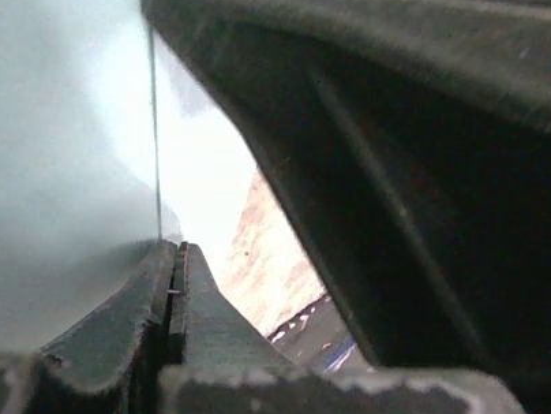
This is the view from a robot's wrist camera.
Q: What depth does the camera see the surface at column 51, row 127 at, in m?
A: About 0.102 meters.
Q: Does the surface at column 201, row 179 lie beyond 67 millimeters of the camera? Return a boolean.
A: true
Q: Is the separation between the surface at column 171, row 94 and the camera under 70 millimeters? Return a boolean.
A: false
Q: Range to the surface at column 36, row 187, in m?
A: The depth is 0.105 meters.
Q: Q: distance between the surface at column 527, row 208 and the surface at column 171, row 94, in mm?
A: Best guess: 76 millimeters.
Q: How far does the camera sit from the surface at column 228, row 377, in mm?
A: 34 millimeters, roughly.
